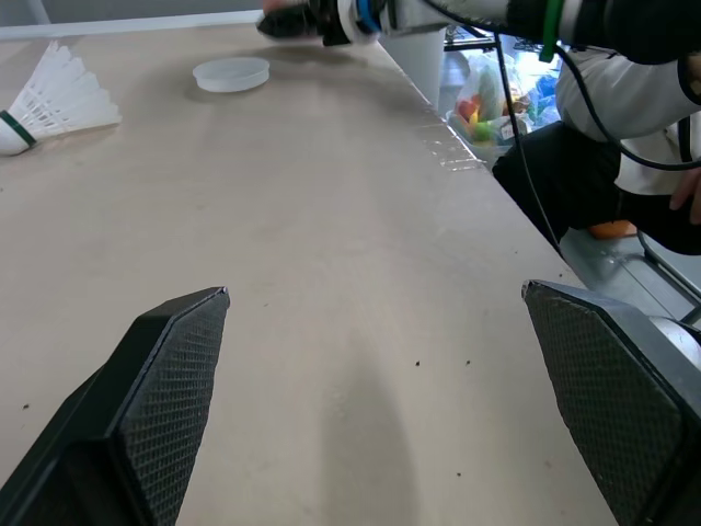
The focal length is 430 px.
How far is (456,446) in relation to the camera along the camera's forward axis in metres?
0.136

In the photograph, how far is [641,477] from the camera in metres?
0.063

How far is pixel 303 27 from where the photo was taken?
458 mm

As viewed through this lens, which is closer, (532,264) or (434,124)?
(532,264)

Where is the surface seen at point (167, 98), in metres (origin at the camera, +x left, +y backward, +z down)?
(0.169, -0.388, -0.150)

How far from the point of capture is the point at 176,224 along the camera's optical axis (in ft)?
0.780

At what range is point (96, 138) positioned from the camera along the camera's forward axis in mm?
325

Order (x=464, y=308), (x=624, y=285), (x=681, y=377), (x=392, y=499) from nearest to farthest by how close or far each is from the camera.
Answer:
1. (x=681, y=377)
2. (x=392, y=499)
3. (x=464, y=308)
4. (x=624, y=285)

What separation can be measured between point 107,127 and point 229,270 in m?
0.220

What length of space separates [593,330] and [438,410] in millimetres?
82

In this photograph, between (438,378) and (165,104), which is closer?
(438,378)

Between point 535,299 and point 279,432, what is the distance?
0.095 meters

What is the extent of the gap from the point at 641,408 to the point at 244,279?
171 millimetres

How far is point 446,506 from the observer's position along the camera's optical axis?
0.404 ft

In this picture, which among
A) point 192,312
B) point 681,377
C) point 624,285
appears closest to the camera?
point 681,377

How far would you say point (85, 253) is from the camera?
21.8 cm

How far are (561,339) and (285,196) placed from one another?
7.92 inches

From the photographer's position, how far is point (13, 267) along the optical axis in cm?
21.1

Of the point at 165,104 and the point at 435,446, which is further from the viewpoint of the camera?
the point at 165,104

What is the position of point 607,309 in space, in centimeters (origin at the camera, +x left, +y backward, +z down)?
(-4.5, -7.4, 0.8)

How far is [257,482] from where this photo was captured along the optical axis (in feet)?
0.435

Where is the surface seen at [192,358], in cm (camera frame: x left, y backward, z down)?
(3.0, -8.0, 1.8)

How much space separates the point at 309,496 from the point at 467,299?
10.1cm
